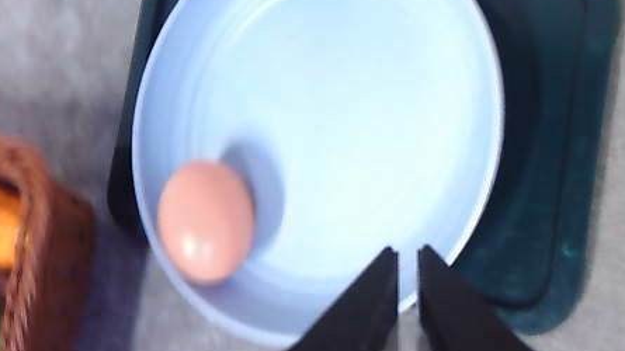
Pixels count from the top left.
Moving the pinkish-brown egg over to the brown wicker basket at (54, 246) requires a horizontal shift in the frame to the left.
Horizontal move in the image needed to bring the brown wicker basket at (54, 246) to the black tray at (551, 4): right.
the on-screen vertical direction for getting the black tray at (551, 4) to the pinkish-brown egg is down
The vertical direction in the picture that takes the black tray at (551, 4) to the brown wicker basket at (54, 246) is down.
